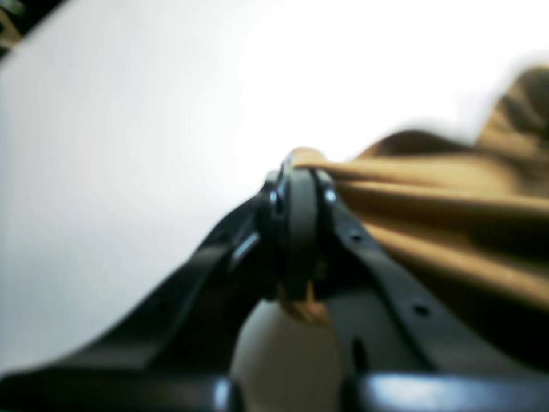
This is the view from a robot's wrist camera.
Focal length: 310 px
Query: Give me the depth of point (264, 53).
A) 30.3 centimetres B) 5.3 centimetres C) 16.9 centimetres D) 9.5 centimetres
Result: A
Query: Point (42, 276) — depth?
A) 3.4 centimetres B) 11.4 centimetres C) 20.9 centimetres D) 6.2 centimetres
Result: C
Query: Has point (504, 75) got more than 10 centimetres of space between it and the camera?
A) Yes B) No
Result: A
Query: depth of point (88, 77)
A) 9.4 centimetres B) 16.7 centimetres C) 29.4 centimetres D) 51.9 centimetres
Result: C
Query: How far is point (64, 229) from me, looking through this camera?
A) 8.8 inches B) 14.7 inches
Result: A
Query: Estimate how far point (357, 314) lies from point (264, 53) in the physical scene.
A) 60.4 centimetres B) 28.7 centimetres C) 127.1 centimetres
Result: B
